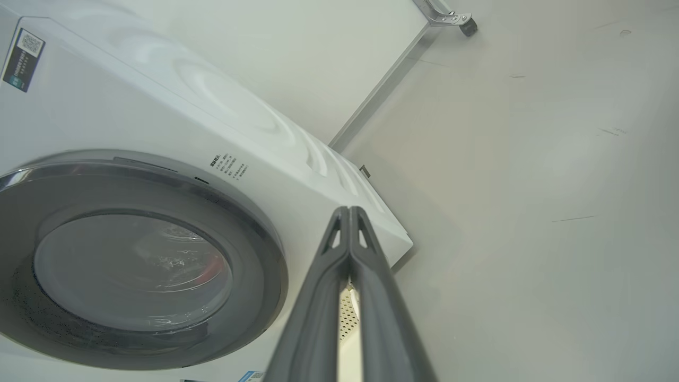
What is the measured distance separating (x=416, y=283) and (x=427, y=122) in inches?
19.03

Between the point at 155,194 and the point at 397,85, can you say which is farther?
the point at 397,85

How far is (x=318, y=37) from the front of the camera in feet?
2.775

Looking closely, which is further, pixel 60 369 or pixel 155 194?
pixel 60 369

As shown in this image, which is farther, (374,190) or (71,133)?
(374,190)

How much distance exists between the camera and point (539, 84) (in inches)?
21.17

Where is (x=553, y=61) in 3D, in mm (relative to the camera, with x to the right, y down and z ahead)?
(462, -319, 533)

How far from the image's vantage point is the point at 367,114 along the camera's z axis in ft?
3.577

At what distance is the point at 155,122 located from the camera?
329 mm

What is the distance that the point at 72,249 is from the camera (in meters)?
0.401

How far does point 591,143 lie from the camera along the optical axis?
0.411 m

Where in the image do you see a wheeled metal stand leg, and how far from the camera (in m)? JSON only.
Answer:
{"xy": [451, 18], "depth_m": 0.818}

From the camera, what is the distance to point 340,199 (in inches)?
18.74

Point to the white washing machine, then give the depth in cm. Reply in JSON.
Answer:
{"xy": [159, 106], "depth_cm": 32.0}

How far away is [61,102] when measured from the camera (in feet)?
0.950

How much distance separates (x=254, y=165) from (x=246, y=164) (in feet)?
0.037

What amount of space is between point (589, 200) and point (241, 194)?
53.8 centimetres

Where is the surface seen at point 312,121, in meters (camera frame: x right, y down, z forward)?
(-0.104, -0.336, 0.984)

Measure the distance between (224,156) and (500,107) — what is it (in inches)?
23.84
